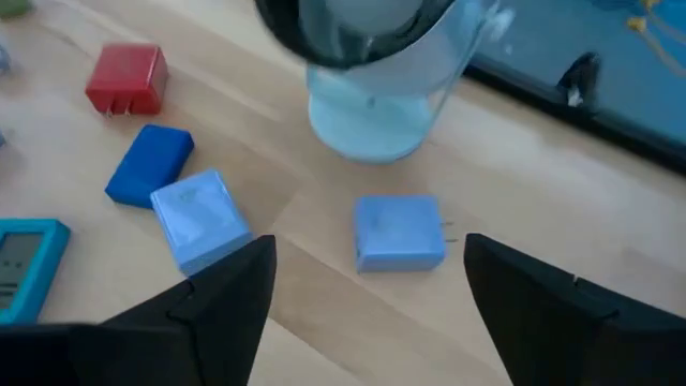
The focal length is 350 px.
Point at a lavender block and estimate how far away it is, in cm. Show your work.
Location: (399, 229)
Opposite edges: (355, 233), (444, 233)
Size in the image = 444 - 355 = 89 px
Actual size ≈ 5.7 cm
Depth = focal length · actual size / size in the image = 350 · 5.7 / 89 = 22.4 cm
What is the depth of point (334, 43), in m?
0.176
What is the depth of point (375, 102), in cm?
29.7
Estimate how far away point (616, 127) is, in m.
0.314
